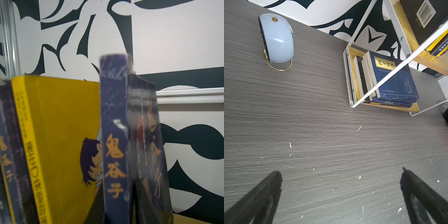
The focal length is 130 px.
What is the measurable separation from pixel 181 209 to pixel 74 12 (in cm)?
61.3

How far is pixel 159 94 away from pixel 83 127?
0.227m

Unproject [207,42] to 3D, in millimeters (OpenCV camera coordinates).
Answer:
(210, -145, 255)

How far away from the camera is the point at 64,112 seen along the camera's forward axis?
0.316 feet

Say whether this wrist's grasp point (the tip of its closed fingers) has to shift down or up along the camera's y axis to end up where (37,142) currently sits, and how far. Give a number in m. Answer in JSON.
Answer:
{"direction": "up", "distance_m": 0.034}

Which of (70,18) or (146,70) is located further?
(70,18)

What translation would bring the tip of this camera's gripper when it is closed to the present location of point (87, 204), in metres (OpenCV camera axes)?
(-0.029, 0.017, 0.007)

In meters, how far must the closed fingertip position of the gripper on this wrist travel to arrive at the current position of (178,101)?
0.233

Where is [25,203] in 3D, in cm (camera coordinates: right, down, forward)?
(-5.4, 5.4, 8.6)

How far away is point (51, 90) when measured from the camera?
92 mm

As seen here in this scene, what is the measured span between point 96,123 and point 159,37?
290mm

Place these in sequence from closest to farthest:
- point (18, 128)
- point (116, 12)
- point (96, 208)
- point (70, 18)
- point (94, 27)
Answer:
point (96, 208) → point (18, 128) → point (116, 12) → point (94, 27) → point (70, 18)

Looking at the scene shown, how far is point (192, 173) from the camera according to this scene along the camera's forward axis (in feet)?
0.977

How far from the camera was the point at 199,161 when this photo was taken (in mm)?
289

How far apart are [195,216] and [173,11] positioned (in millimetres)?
479

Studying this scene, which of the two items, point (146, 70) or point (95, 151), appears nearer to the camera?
point (95, 151)

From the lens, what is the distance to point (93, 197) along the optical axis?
0.106m

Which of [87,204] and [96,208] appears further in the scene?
[87,204]

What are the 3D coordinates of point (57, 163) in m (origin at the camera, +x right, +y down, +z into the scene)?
(-0.035, 0.033, 0.089)

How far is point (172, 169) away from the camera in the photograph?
32.1cm

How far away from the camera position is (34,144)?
0.081 m

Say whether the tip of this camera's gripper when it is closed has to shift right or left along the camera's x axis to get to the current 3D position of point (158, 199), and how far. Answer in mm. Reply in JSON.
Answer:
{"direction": "right", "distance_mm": 40}

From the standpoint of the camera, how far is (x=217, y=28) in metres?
0.244

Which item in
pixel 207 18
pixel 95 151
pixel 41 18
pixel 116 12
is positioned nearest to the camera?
pixel 95 151

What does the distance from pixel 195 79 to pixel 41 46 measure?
50.6 cm

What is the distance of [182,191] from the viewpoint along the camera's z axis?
31.2 cm

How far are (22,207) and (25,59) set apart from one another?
22.29 inches
